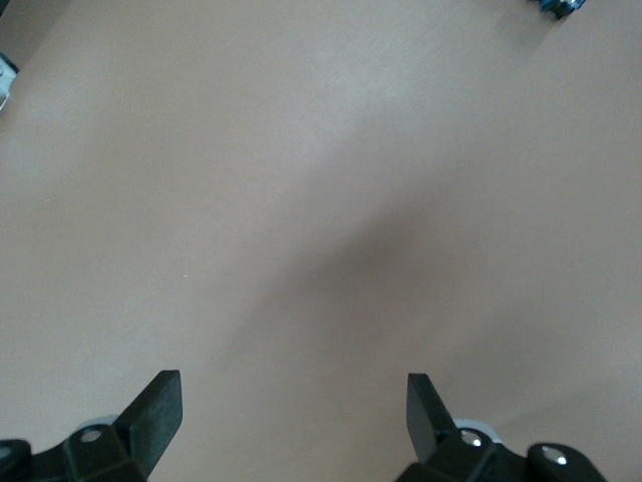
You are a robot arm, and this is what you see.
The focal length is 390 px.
How far away does point (235, 299) sit from the point where this was shot?
1: 388mm
2: 833mm
1
100mm: is point (402, 178) farther than that from the camera?
1: No
2: Yes
2
Give the 3D distance separating point (169, 189) and point (174, 292).
1: 63mm
2: 105mm
2
Compared with point (516, 182), is point (174, 292) closer to the camera?
1: No
2: Yes
1
Point (169, 189) is less than 500mm from camera, true?
1: Yes
2: No
1
How far does point (251, 68) lie from the point of view of this shot?
1: 206mm
2: 335mm
3: 127mm
4: 545mm
2
Not the pixel distance, the real one: how far is point (402, 178) from point (597, 80)?
1: 340mm
2: 173mm
2
